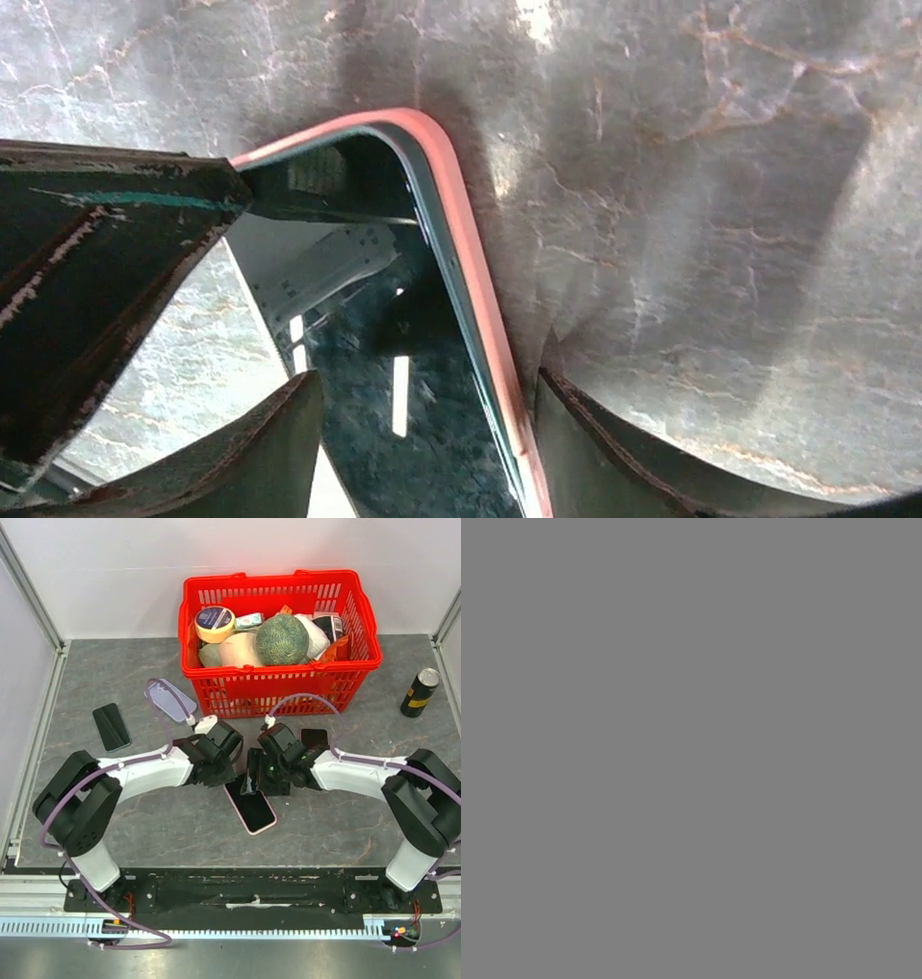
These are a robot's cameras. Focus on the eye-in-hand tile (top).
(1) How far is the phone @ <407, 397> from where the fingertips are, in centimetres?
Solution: My estimate: 1.3 centimetres.
